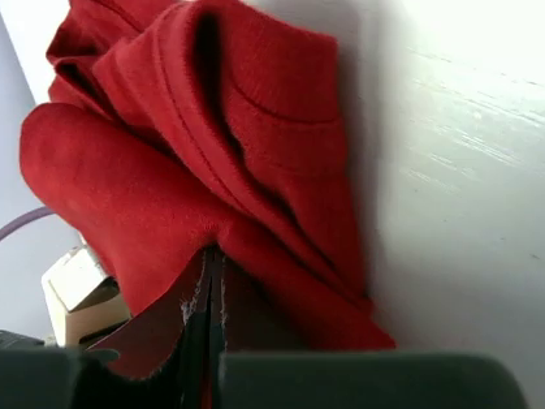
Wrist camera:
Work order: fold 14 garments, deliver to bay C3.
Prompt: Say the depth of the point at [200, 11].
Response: 4.1in

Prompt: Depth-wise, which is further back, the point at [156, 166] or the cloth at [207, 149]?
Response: the point at [156, 166]

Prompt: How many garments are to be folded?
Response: 14 garments

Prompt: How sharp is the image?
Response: Somewhat soft and blurry

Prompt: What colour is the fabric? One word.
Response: Red

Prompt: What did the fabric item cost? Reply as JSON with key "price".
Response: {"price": "can't tell from the photo"}

